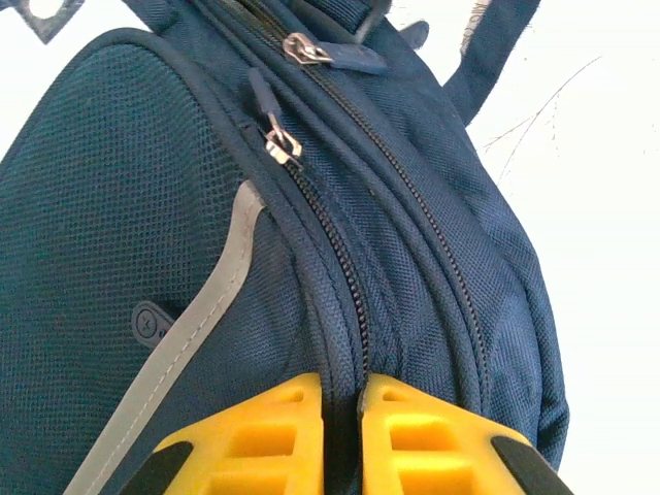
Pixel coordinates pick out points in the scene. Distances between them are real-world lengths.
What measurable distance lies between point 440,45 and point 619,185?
0.111 metres

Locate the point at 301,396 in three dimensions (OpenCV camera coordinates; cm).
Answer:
(-0.6, 2.9, 7.9)

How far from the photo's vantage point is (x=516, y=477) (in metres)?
0.053

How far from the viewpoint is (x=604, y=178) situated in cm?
18.9

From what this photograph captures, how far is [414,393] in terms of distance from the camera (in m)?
0.079

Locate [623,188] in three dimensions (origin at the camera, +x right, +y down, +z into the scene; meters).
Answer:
(0.136, -0.028, 0.187)

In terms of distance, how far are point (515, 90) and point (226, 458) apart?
0.676ft

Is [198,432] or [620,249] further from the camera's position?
[620,249]

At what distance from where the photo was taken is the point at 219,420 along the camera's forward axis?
71mm

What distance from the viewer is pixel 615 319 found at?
0.186 meters

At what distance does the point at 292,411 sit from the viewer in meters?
0.072

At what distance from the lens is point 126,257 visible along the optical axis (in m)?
0.129

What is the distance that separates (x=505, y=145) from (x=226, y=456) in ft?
0.621

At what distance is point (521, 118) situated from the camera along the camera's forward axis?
0.197m

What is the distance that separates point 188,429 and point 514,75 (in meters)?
0.210

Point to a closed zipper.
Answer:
[345, 268]

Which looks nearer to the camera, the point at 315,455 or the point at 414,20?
the point at 315,455
